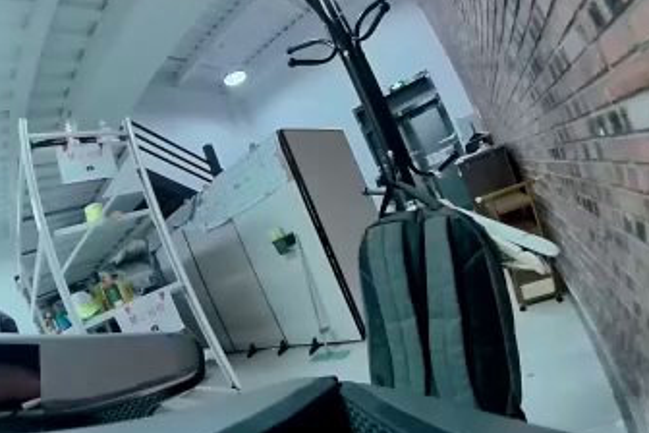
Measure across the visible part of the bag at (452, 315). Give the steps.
Actual size ~ 24.9 cm
Edge pixels: (367, 324), (511, 310)
Size in the image = sqrt((511 - 367)**2 + (324 - 310)**2) = 145 px
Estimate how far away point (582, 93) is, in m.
0.508
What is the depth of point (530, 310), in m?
1.595
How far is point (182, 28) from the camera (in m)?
1.331
